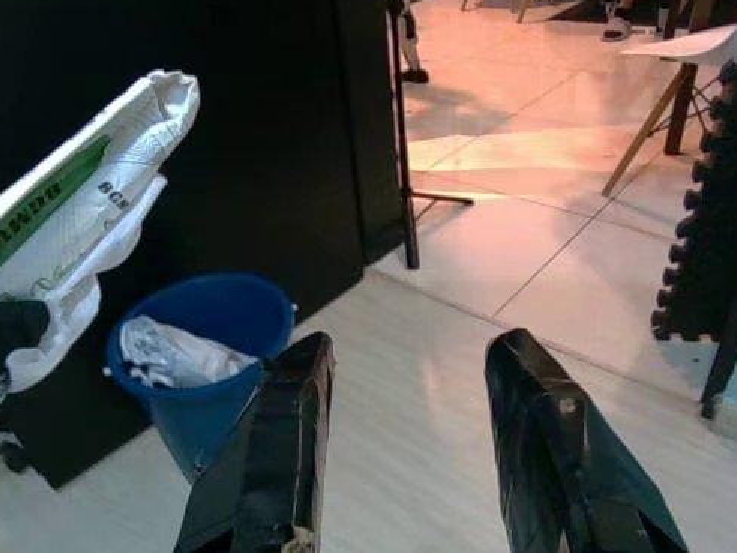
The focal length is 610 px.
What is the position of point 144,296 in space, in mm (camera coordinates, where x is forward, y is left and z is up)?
(1018, 376, -34)

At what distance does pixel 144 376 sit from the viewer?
90.4 centimetres

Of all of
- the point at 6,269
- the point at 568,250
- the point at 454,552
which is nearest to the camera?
the point at 6,269

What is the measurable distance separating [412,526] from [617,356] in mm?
531

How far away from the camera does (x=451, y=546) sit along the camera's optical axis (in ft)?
2.88

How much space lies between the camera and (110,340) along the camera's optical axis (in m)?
0.91

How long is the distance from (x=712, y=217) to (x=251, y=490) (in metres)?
1.11

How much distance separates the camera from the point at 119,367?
34.52 inches

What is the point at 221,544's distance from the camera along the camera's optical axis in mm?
62

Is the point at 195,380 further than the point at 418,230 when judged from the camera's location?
No

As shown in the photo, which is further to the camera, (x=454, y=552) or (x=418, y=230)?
(x=418, y=230)

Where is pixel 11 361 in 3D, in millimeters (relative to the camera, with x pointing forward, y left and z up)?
(242, 144, -34)

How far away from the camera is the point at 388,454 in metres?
1.01

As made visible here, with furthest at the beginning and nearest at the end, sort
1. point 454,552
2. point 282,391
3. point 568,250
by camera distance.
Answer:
point 568,250
point 454,552
point 282,391

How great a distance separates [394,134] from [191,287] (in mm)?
610

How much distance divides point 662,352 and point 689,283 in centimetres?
14.9

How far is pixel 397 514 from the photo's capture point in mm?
920

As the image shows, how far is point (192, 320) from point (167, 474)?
25.9 centimetres

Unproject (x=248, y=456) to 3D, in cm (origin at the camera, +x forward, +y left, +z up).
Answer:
(7.0, 1.4, -2.1)

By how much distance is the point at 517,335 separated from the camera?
10.3cm

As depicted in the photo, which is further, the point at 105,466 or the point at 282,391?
the point at 105,466

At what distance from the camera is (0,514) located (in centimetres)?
96.1

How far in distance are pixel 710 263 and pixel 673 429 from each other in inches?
11.27
